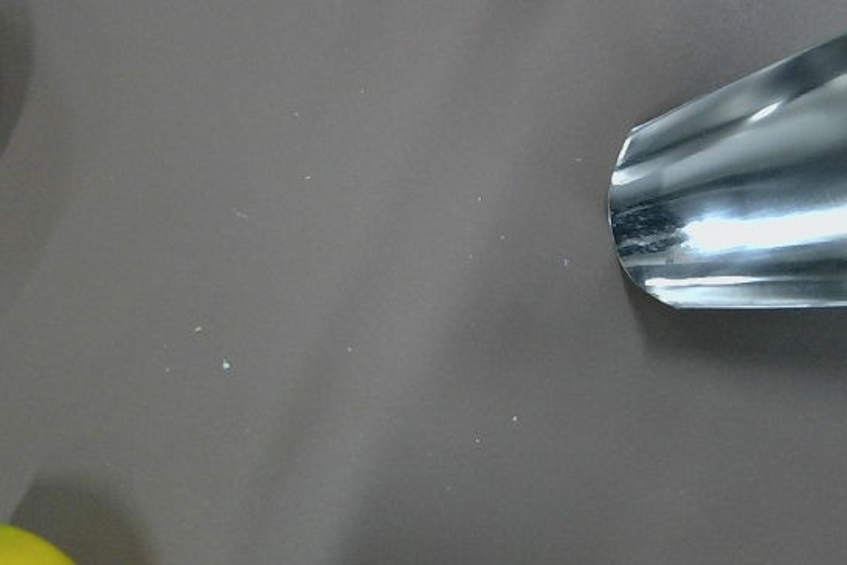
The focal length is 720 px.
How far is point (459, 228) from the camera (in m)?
0.298
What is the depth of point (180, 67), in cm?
33.3
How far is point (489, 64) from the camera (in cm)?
31.5
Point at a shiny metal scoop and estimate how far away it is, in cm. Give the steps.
Position in the image: (804, 185)
Endpoints: (788, 58), (788, 306)
Size in pixels = 306 - 58 = 248 px
Actual size ≈ 9.3 cm
Depth = focal length · actual size / size in pixels = 720 · 9.3 / 248 = 27.0 cm
